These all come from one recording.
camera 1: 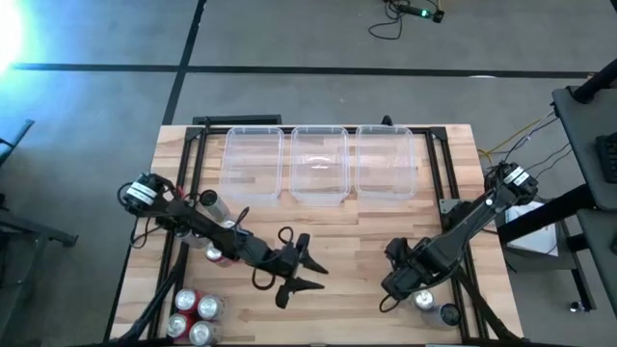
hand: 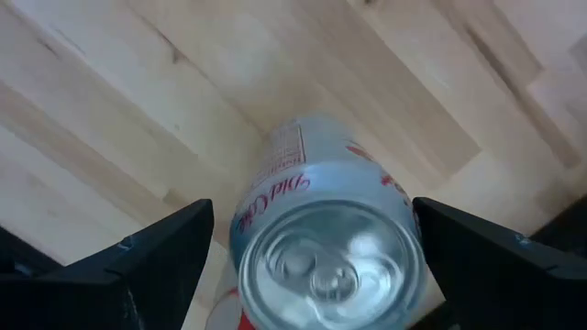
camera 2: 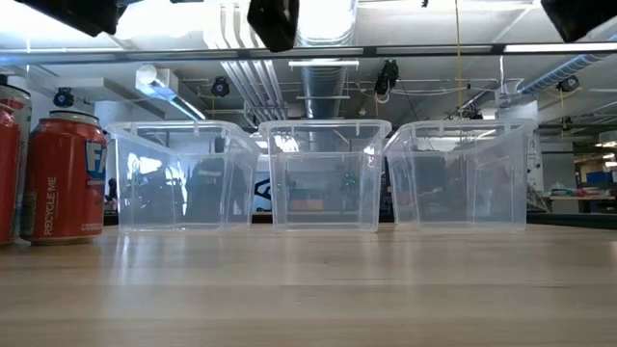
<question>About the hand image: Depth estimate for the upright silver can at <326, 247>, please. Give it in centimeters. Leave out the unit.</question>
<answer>8.4</answer>
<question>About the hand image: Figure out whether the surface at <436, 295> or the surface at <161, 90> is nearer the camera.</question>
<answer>surface at <161, 90></answer>
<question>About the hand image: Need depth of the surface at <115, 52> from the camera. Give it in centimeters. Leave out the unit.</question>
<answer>17.9</answer>
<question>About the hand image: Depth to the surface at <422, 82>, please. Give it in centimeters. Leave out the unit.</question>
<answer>18.5</answer>
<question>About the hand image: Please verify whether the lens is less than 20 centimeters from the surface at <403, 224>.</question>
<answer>yes</answer>
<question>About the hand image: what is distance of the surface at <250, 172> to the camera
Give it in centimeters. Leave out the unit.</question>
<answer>20.3</answer>
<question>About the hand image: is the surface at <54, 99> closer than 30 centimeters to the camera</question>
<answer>yes</answer>
